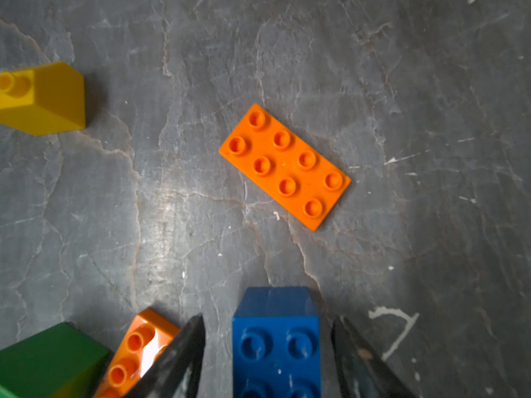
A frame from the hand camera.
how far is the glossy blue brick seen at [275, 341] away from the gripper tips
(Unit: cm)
2.1 centimeters
